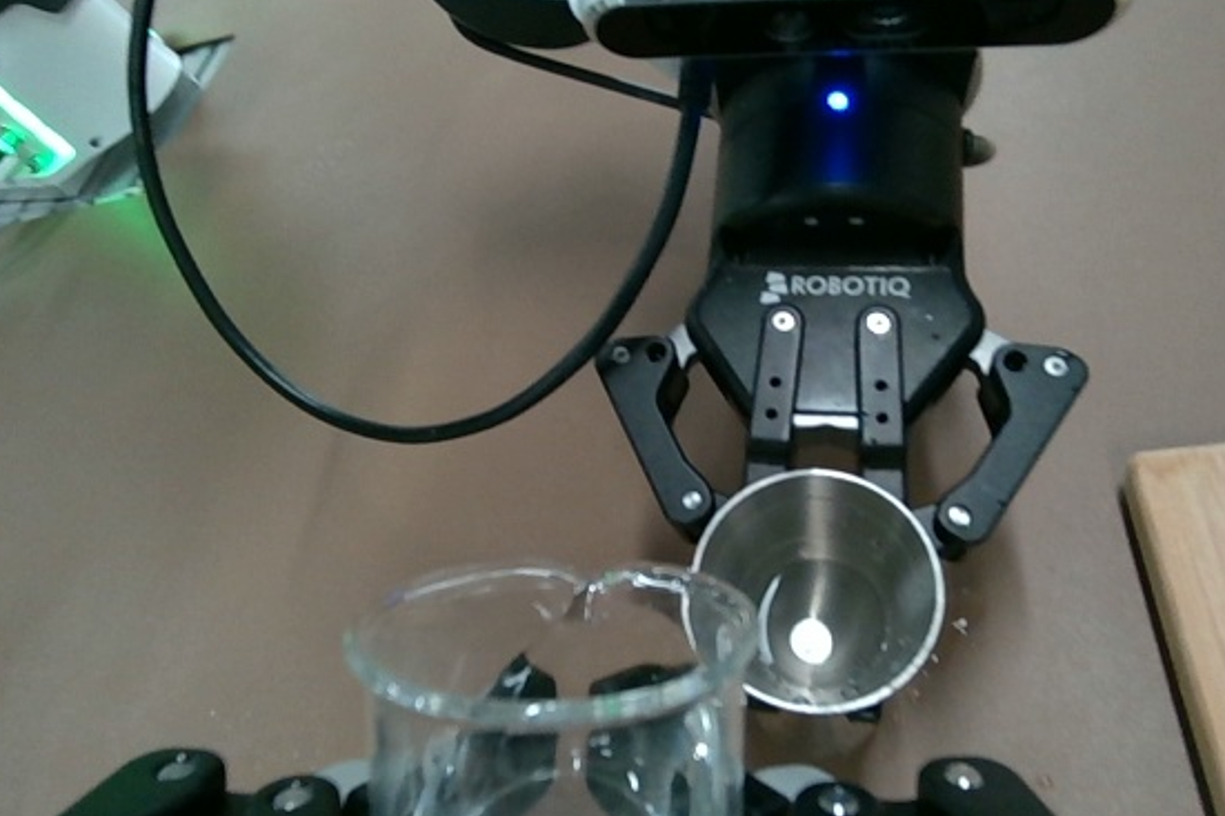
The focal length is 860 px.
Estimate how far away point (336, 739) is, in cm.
33.4
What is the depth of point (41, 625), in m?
0.418
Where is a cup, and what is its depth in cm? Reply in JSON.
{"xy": [559, 768], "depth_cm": 10.1}
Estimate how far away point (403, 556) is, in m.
0.373
